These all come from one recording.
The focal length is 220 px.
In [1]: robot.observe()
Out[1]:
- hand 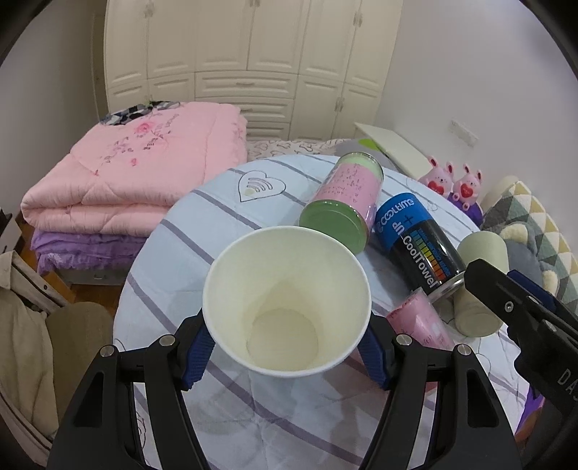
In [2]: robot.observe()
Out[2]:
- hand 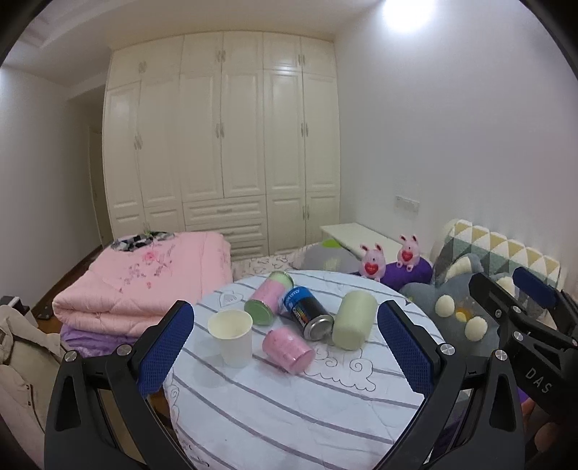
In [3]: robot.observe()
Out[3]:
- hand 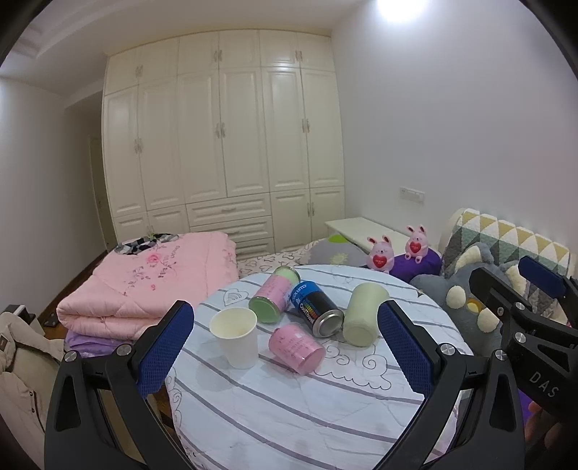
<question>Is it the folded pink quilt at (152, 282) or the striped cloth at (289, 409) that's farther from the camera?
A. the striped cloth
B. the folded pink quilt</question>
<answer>B</answer>
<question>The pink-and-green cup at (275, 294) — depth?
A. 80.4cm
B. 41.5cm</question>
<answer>B</answer>
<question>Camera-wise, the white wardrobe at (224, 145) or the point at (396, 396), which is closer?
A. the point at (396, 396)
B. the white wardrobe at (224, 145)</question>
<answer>A</answer>
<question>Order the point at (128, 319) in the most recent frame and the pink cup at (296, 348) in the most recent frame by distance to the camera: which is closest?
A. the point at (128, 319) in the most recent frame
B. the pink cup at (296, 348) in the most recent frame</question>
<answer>B</answer>
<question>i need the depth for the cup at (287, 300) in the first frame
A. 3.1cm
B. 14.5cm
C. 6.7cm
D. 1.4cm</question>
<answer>B</answer>
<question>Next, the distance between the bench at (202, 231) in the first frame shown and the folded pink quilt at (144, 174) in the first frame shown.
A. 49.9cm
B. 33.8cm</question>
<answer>A</answer>
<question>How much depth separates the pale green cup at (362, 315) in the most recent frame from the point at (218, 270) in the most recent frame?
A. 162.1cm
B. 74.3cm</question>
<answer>B</answer>
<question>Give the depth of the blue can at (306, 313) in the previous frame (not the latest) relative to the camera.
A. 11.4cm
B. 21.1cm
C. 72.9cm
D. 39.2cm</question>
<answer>D</answer>
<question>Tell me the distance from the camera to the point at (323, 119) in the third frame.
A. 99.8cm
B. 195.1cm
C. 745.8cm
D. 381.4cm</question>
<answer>B</answer>
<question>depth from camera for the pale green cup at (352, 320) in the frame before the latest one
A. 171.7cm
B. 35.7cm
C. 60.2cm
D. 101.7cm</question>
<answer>B</answer>
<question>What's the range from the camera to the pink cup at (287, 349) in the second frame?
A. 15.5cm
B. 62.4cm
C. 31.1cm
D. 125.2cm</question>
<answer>C</answer>
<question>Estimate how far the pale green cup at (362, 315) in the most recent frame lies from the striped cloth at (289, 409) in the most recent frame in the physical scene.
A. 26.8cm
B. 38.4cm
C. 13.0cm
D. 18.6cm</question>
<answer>D</answer>
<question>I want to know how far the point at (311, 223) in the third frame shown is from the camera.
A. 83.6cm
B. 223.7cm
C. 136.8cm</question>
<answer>B</answer>
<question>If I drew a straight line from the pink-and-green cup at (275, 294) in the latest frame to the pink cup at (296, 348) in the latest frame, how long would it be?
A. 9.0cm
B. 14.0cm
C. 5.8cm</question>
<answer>B</answer>
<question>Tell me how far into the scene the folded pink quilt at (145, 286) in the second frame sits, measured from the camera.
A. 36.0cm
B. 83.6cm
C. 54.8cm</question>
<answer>B</answer>
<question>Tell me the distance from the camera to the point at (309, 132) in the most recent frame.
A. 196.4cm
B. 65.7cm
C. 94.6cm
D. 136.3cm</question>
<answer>A</answer>
